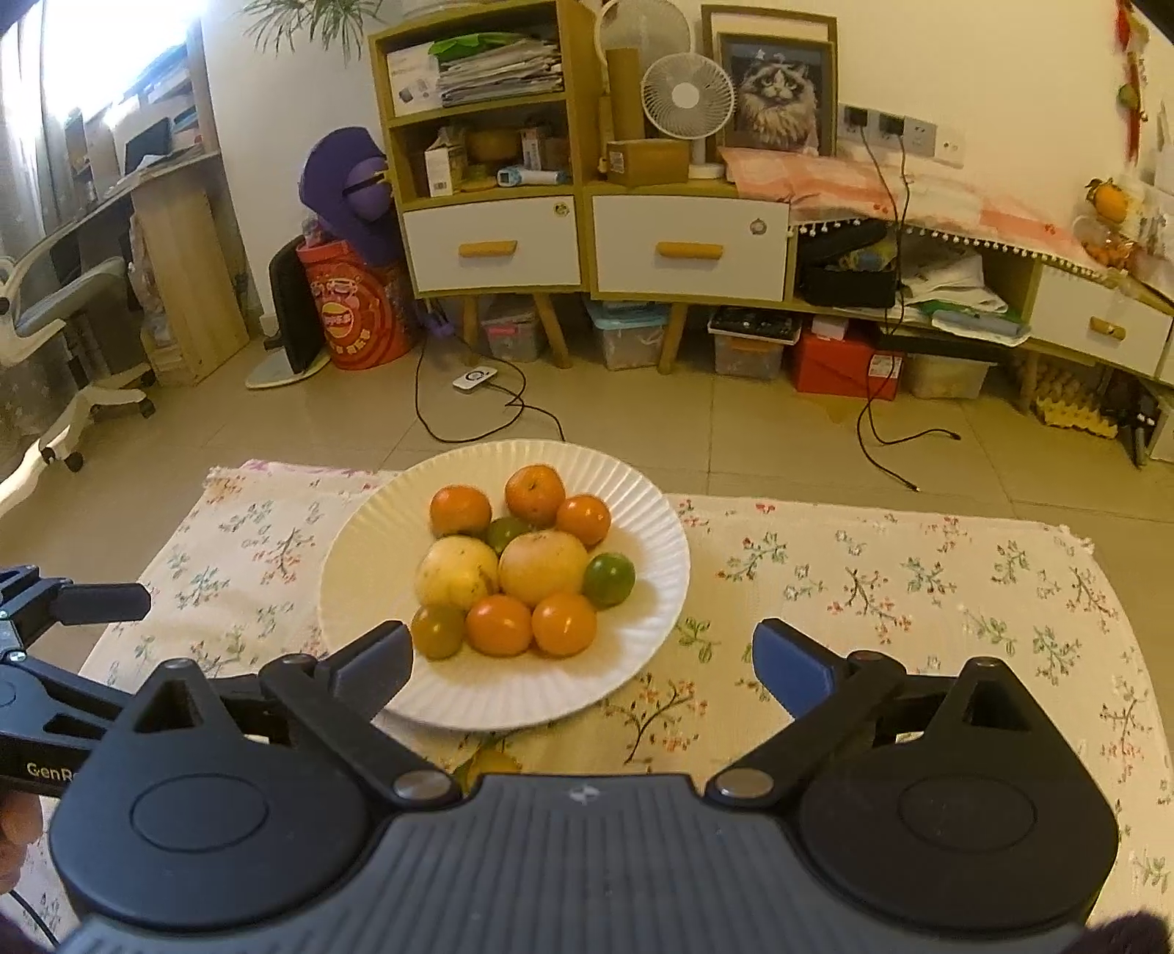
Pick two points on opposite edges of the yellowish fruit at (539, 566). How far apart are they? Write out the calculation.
Real span ≈ 5.0 cm
Opposite edges: (499, 579), (587, 552)
Span in the image = sqrt((587 - 499)^2 + (579 - 552)^2) = 92 px
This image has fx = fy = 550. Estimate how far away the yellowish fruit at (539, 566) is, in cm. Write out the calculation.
Distance = focal length * real span / span in the image = 550 * 5.0 / 92 = 29.9 cm
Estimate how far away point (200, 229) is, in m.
1.28
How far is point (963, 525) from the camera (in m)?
0.34
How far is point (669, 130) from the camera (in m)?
0.88
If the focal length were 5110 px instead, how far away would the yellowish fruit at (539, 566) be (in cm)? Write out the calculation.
Distance = focal length * real span / span in the image = 5110 * 5.0 / 92 = 277.7 cm
